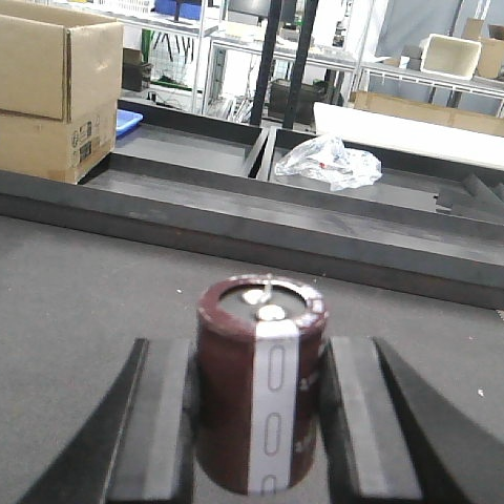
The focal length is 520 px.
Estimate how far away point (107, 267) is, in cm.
73.7
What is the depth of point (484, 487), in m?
0.07
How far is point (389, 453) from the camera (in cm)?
8.4
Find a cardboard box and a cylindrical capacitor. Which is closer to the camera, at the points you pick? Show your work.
Cardboard box: pixel (22, 83), depth: about 75.5 cm
Cylindrical capacitor: pixel (260, 322), depth: about 10.6 cm
Depths: 10.6 < 75.5
Closer to the camera: cylindrical capacitor
